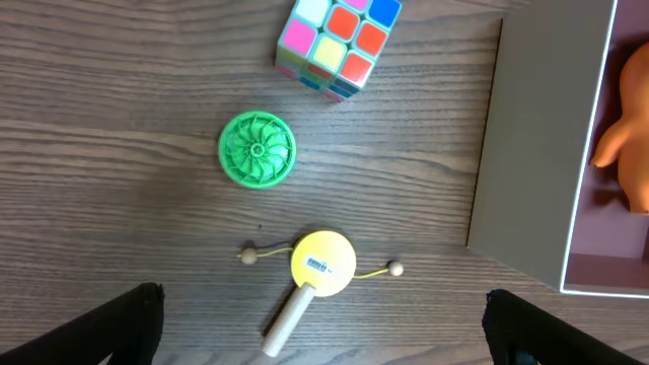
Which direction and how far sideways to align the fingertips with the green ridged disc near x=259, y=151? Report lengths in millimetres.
I'd say 43 mm to the left.

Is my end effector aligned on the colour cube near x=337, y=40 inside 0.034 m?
No.

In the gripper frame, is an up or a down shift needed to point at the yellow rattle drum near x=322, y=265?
Move down.

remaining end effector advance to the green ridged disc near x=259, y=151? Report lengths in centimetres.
The green ridged disc near x=259, y=151: 13.3 cm.

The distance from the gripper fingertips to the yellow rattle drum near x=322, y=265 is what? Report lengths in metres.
About 0.154 m straight-line.

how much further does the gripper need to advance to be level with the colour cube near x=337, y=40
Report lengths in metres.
0.132 m or so.

